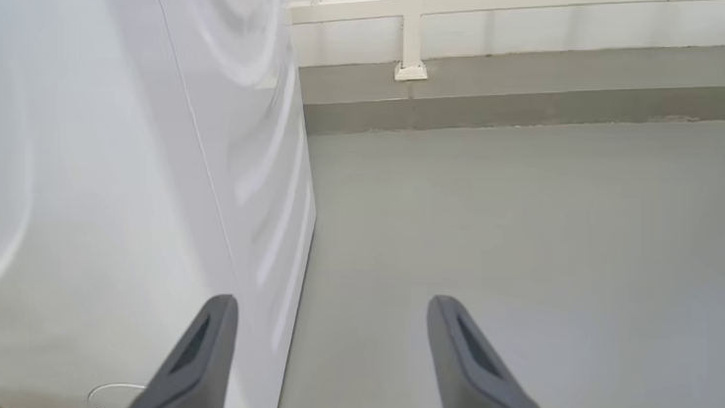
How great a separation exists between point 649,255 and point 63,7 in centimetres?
69.6

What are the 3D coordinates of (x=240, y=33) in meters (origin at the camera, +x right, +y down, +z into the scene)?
(-0.096, -0.134, 0.380)

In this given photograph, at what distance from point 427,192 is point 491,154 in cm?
16.2

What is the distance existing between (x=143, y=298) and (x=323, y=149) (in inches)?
25.72

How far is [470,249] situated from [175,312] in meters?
0.46

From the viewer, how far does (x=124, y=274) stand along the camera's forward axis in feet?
0.99

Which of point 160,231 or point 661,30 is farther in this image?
point 661,30

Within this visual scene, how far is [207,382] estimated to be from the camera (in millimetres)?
72

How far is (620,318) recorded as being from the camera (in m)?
0.57

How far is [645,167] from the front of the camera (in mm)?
821

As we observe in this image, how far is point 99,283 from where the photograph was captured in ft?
1.01

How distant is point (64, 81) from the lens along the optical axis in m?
0.23

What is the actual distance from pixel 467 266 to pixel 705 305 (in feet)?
0.89

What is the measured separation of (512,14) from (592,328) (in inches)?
27.99

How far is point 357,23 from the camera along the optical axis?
102.3 centimetres

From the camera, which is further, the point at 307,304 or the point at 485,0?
the point at 485,0

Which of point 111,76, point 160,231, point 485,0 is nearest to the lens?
point 111,76

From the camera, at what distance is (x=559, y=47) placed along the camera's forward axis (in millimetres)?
1081

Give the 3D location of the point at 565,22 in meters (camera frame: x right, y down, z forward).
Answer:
(0.416, -0.374, 1.048)

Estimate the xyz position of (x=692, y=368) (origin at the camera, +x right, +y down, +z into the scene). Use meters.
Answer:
(0.341, 0.170, 0.514)

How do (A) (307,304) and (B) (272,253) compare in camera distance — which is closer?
(B) (272,253)

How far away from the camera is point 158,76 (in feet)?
0.81

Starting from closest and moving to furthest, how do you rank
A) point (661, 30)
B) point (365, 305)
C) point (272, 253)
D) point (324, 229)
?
point (272, 253) < point (365, 305) < point (324, 229) < point (661, 30)
